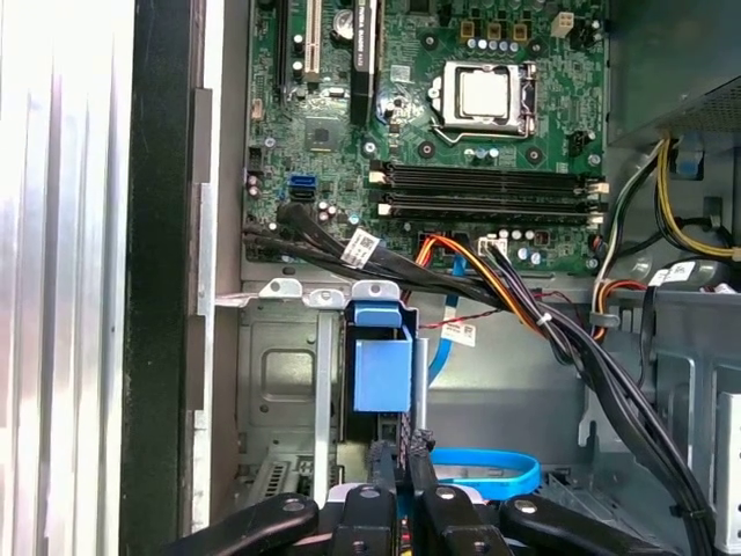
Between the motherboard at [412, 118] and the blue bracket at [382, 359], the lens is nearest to the blue bracket.
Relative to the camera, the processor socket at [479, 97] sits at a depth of 12.1 inches.
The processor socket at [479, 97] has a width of 1.8 inches.
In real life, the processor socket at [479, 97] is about 2.8 inches long.
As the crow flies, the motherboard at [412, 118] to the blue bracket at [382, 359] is 7.9 inches.
